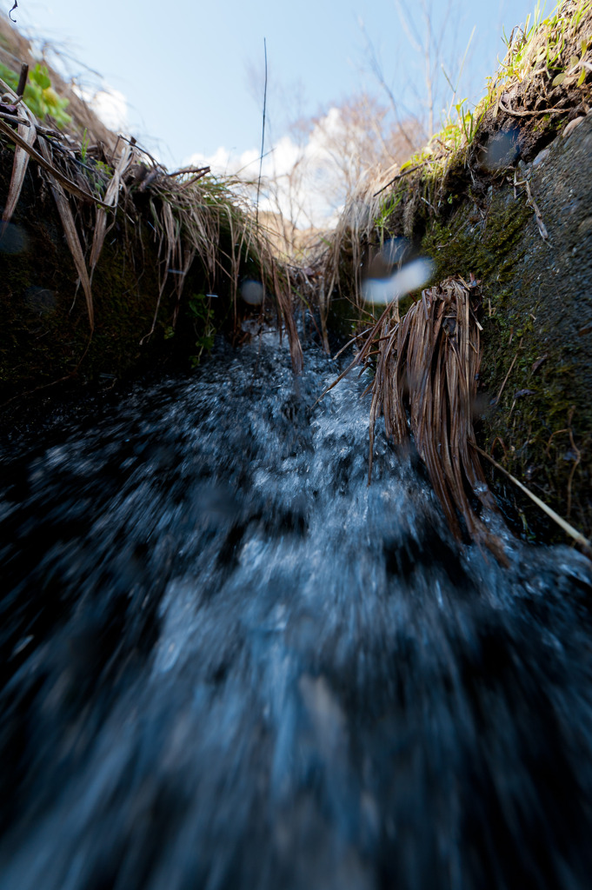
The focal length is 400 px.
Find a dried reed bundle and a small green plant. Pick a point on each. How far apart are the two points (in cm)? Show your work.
Dried reed bundle: pixel (434, 395), depth ~ 57.0 cm
Small green plant: pixel (201, 326), depth ~ 89.2 cm
Difference across the image ~ 44.7 cm
Depth difference = 89.2 - 57.0 = 32.2 cm
Distance = sqrt(difference across the image**2 + depth difference**2) = sqrt(44.7**2 + 32.2**2) = 55.1 cm
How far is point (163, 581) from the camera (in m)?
0.458
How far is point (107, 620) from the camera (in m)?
0.419
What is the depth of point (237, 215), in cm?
89.1
